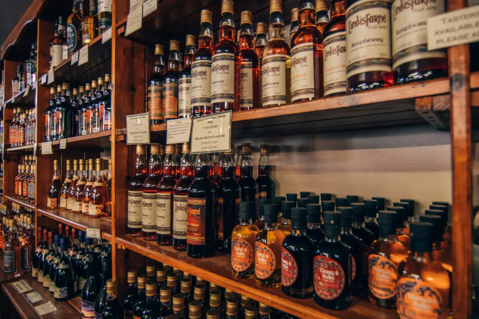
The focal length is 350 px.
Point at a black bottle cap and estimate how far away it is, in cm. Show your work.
Pixel: (421, 237)
Endpoints: (420, 221), (422, 252)
Apparent size = √((422 − 420)² + (252 − 221)²) = 31 px
True size ≈ 5.3 cm
Distance from the camera = focal length × true size / apparent size = 350 × 5.3 / 31 = 59.8 cm
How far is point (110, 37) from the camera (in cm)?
127.4
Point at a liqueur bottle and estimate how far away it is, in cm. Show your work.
Pixel: (227, 203)
Endpoints: (224, 252), (232, 143)
Apparent size = √((232 − 224)² + (252 − 143)²) = 109 px
True size ≈ 32.6 cm
Distance from the camera = focal length × true size / apparent size = 350 × 32.6 / 109 = 104.7 cm
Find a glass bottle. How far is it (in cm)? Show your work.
Pixel: (202, 68)
Endpoints: (199, 115), (206, 10)
Apparent size = √((206 − 199)² + (115 − 10)²) = 105 px
True size ≈ 30.0 cm
Distance from the camera = focal length × true size / apparent size = 350 × 30.0 / 105 = 100.0 cm
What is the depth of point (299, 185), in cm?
117.2
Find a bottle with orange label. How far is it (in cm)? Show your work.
Pixel: (385, 262)
Endpoints: (381, 307), (389, 210)
Apparent size = √((389 − 381)² + (307 − 210)²) = 97 px
True size ≈ 19.3 cm
Distance from the camera = focal length × true size / apparent size = 350 × 19.3 / 97 = 69.6 cm
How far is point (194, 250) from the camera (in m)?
1.000
